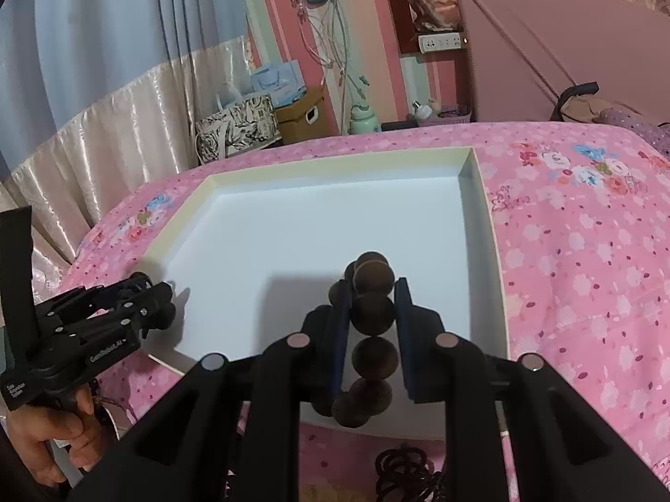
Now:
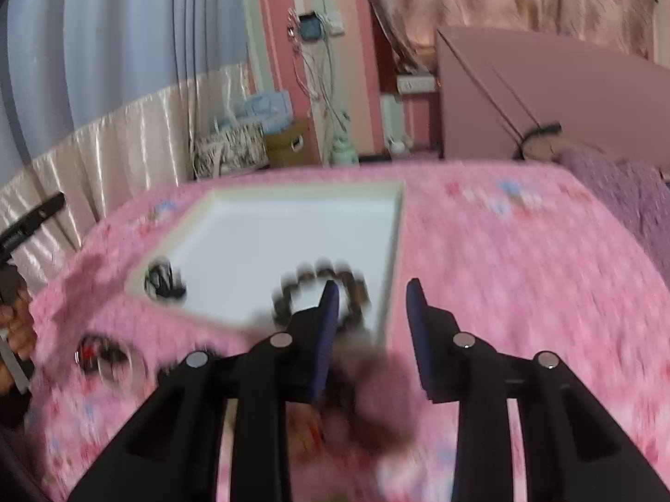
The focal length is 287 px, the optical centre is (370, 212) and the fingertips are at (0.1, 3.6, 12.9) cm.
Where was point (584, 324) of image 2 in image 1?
out of view
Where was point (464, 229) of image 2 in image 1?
[561, 209]
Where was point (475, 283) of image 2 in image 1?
[593, 289]
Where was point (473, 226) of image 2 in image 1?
[569, 204]
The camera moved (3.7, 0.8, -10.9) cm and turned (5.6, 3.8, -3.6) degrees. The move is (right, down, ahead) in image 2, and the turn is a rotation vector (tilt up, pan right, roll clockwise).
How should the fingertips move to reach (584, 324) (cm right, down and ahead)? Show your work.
Same point in image 1: out of view, so can't triangulate
Depth by eye ≈ 19.1 cm
Right of the camera ≈ 19.5 cm
Down from the camera ≈ 10.2 cm
Offset = (right, down, depth) - fingertips = (19.5, 10.2, 19.1) - (0.1, 3.6, 12.9) = (19.4, 6.6, 6.2) cm
Would the fingertips close on that exact spot? no
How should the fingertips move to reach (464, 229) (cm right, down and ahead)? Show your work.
Same point in image 1: (561, 209)
Lens distortion: too large to triangulate
Depth by eye ≈ 31.9 cm
Right of the camera ≈ 10.9 cm
Down from the camera ≈ 2.0 cm
Offset = (right, down, depth) - fingertips = (10.9, 2.0, 31.9) - (0.1, 3.6, 12.9) = (10.8, -1.6, 19.0) cm
Would the fingertips close on that exact spot? no
